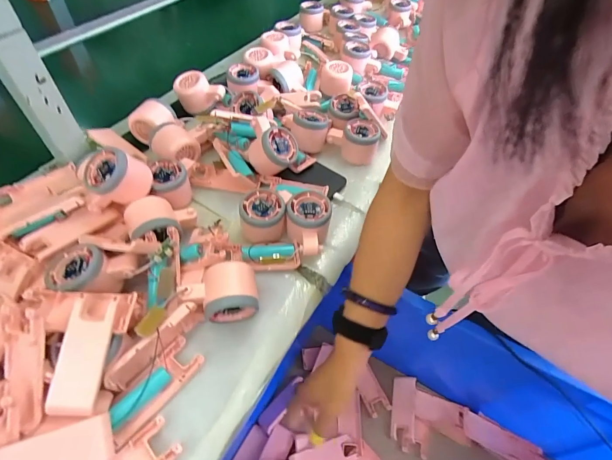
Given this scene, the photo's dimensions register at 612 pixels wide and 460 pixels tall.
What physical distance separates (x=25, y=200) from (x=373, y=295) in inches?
18.55

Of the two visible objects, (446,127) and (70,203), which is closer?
(446,127)

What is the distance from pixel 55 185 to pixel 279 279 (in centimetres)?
33.5

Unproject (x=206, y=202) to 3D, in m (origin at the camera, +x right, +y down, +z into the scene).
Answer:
(-0.145, -0.040, 0.499)

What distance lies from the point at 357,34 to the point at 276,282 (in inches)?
23.53

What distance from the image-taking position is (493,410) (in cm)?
55.0

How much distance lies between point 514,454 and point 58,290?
67.0 cm

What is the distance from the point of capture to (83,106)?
3.916 feet

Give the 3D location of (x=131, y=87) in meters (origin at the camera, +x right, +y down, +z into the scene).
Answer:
(-0.626, -0.511, 1.228)

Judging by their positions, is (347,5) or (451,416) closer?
(451,416)

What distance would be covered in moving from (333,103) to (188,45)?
0.915 meters

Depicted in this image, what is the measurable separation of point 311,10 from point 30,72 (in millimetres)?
625

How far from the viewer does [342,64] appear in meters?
0.635

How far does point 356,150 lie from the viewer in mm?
571

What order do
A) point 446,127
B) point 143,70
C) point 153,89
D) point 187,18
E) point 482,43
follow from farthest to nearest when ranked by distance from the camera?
point 153,89, point 143,70, point 187,18, point 446,127, point 482,43

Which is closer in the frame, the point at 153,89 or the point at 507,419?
the point at 507,419

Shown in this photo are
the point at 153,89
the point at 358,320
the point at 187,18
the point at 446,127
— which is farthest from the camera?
the point at 153,89

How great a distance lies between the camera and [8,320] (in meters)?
0.296

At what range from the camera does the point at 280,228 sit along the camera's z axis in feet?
1.488

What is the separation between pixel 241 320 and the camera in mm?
393

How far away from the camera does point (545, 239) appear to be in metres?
0.241

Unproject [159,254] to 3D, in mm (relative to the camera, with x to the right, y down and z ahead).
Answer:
(-160, 27, 373)

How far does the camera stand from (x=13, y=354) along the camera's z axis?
1.008 ft
